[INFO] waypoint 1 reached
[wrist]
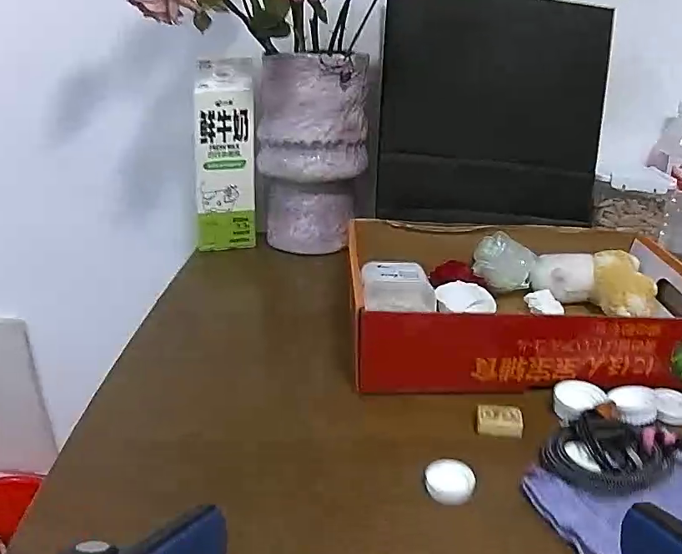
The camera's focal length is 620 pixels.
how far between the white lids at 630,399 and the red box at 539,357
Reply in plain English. The distance is about 78 mm.
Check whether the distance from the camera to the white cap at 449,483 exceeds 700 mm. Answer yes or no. No
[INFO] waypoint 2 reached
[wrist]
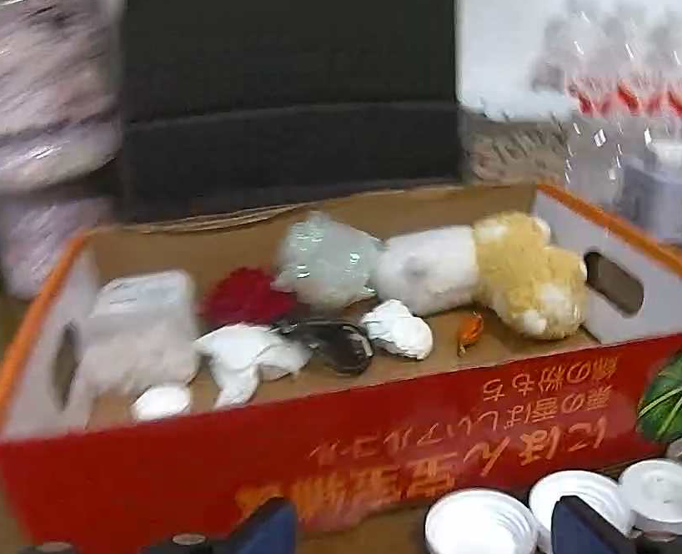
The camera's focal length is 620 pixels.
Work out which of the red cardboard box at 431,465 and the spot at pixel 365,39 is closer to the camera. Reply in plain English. It looks like the red cardboard box at 431,465 is nearer.
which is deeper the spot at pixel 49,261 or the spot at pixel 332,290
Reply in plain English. The spot at pixel 49,261, I'd say.
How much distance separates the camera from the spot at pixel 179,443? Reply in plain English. Depth: 196 mm.
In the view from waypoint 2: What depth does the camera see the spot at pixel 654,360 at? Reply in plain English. It's about 227 mm away.
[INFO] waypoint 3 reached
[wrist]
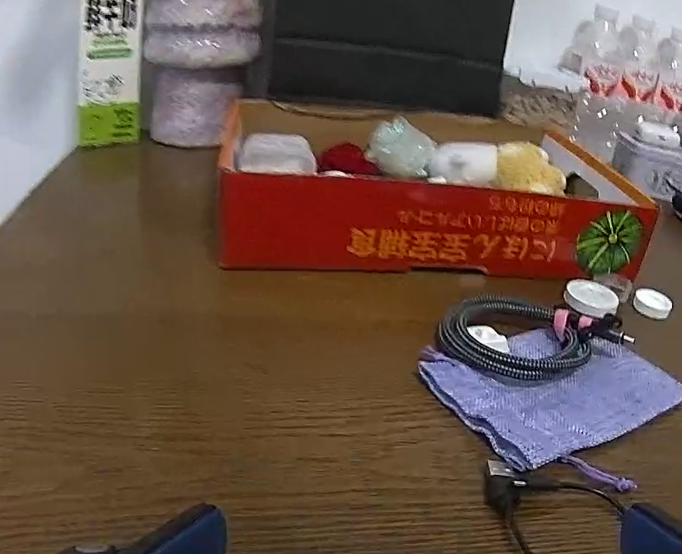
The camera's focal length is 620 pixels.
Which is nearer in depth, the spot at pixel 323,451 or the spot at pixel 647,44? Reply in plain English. The spot at pixel 323,451 is closer.
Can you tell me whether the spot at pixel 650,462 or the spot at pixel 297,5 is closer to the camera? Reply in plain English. The spot at pixel 650,462 is nearer.
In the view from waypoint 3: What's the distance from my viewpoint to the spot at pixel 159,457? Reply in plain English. 266 mm or so.
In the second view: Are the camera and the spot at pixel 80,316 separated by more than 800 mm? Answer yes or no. No
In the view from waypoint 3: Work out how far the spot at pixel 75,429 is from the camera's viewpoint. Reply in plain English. Its depth is about 275 mm.
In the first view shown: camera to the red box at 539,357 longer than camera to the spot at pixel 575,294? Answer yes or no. No
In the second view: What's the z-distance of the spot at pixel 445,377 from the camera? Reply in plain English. Estimated at 207 mm.
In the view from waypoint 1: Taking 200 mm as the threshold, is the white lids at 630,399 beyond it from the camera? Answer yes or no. Yes
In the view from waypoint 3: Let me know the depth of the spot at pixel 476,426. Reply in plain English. Looks like 295 mm.
